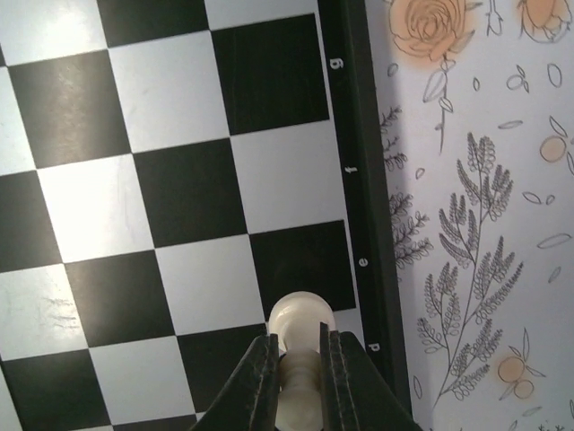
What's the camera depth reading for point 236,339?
13.4 centimeters
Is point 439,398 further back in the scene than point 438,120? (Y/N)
Y
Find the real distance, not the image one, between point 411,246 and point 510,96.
6.3 centimeters
